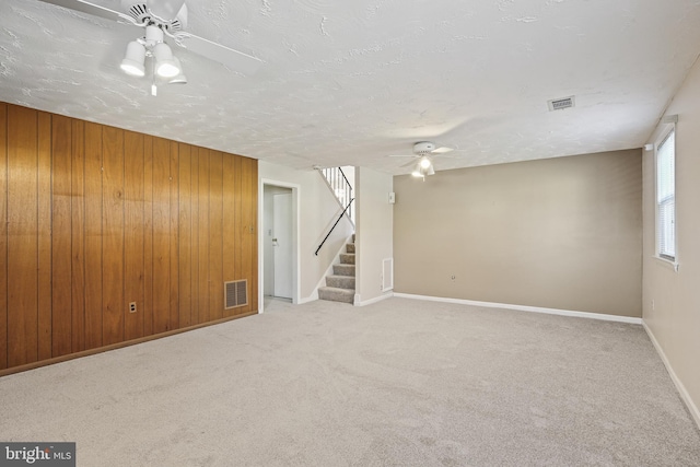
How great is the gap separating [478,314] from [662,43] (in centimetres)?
400

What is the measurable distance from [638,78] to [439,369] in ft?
9.21

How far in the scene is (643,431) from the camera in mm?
2213

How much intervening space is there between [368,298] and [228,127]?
3.66m

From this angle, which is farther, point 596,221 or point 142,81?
point 596,221

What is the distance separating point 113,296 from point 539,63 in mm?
4533

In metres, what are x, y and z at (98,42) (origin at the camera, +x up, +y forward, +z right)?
(1.15, 2.07, -1.50)

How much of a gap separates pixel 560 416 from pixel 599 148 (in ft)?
12.6

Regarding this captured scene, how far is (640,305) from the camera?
15.7 feet

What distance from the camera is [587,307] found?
201 inches

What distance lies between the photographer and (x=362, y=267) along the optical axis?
5953 millimetres

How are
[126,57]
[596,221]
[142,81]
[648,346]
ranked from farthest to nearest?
[596,221] → [648,346] → [142,81] → [126,57]

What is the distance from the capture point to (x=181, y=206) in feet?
14.5

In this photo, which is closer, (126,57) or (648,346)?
(126,57)

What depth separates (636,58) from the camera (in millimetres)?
2279

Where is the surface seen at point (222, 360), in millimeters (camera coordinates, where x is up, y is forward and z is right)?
(-1255, 3426, -1261)

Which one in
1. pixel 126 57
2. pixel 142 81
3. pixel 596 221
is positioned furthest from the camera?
pixel 596 221

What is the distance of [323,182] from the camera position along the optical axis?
21.8 feet

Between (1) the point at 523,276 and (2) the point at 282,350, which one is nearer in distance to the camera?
(2) the point at 282,350

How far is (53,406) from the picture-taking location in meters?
2.53

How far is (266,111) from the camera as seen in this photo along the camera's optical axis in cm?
320

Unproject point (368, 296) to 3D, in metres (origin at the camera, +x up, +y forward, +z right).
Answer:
(-1.12, 6.09, 0.32)

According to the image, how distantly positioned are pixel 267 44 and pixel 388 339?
127 inches
